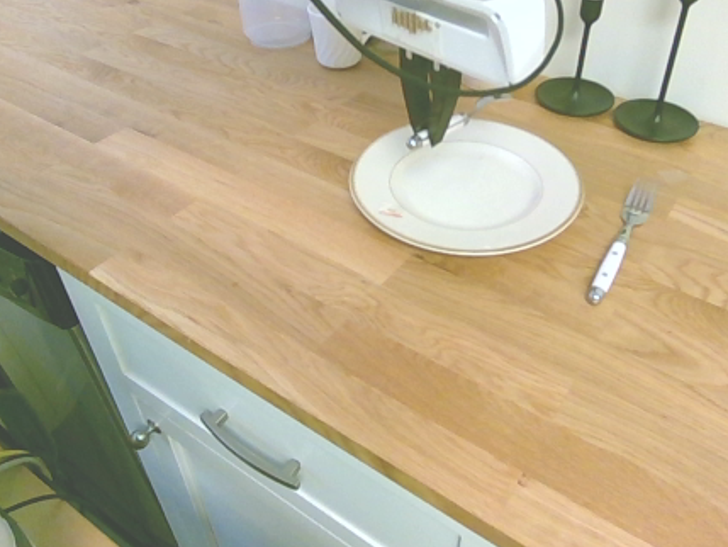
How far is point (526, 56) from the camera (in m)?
0.488
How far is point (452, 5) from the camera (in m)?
0.503
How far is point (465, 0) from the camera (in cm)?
48.4
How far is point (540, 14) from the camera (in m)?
0.482
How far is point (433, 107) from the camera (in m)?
0.588
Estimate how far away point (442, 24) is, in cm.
51.7
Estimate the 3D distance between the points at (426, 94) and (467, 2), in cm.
12.0
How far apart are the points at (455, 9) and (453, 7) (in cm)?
0.2
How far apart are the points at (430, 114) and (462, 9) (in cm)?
11.9
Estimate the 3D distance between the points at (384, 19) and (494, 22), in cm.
11.8
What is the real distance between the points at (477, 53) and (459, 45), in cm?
1.8
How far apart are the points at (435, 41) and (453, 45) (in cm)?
1.9
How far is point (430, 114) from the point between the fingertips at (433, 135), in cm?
3.3
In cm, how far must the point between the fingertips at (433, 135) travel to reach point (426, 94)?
4.6
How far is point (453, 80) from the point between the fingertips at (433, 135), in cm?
6.9
